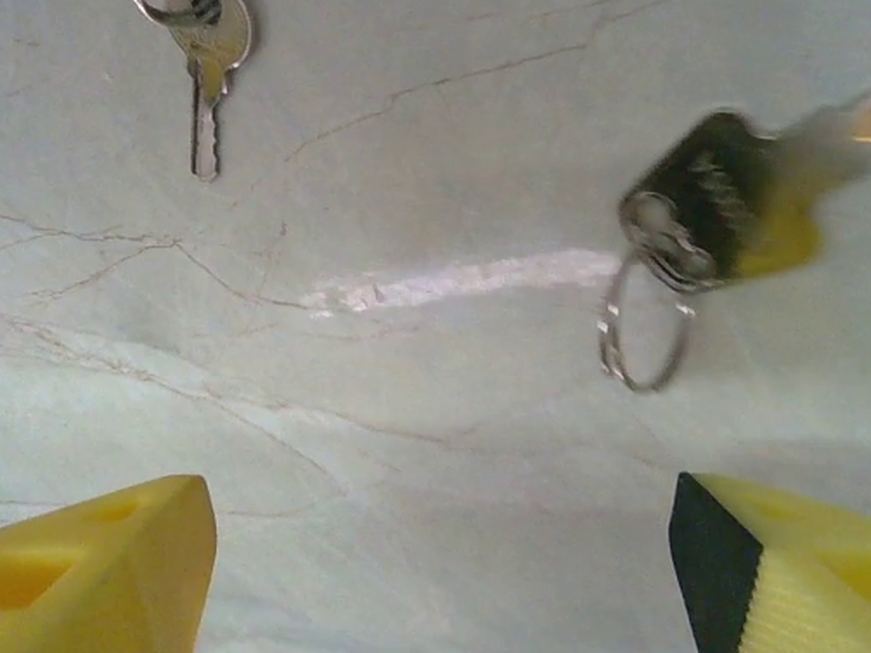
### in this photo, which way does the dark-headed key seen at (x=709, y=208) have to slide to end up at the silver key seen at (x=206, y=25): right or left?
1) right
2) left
2

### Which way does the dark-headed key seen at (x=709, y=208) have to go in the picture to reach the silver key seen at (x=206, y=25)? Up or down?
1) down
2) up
2

